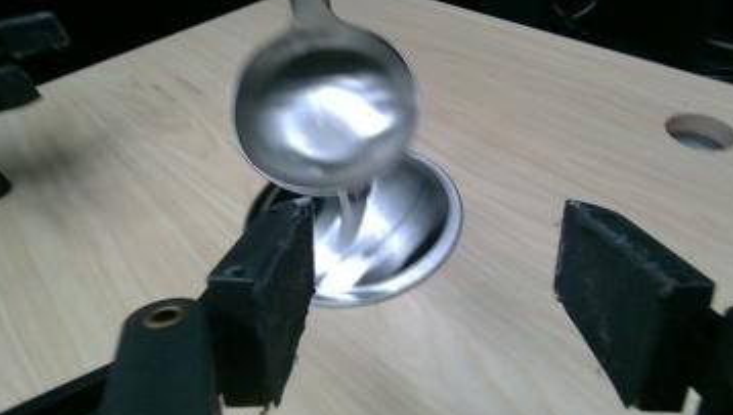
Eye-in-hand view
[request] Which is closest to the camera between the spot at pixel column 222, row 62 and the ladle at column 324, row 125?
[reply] the ladle at column 324, row 125
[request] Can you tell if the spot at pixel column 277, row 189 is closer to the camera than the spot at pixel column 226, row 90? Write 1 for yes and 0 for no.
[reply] 1
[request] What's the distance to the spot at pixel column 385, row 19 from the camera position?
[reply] 52.4 cm
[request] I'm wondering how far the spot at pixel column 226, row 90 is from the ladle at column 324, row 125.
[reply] 25.4 cm
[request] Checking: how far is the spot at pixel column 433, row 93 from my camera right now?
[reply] 40.3 cm
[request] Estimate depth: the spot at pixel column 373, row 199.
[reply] 30.7 cm
